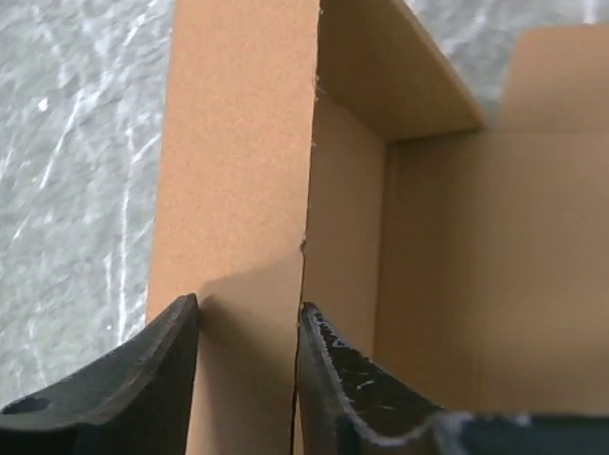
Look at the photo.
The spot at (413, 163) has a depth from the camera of 32.3 centimeters.
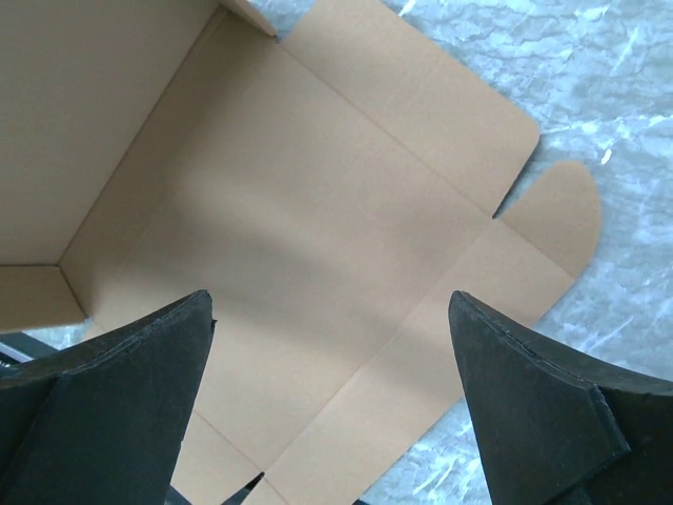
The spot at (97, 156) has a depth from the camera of 29.6 centimeters.
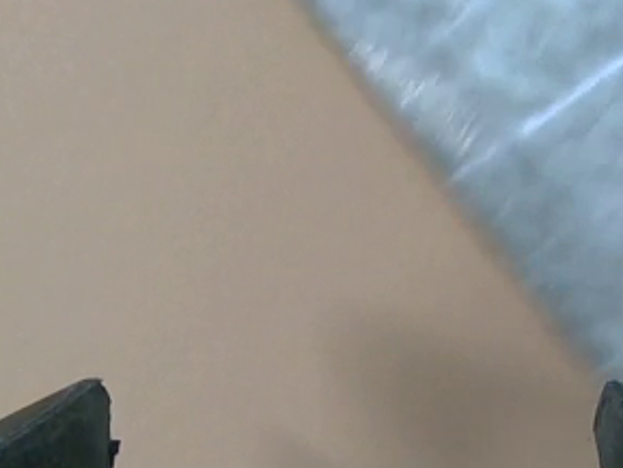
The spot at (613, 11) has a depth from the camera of 25.6 centimeters.
